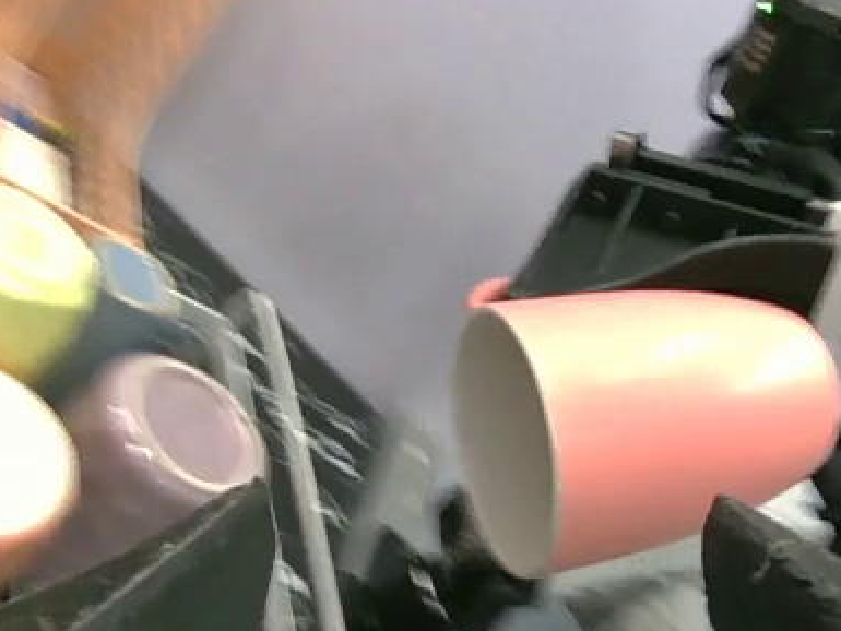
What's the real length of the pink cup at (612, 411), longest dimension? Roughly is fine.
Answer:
~0.12m.
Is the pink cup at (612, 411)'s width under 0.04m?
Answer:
No.
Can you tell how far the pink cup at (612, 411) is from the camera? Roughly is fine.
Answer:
~0.22m.
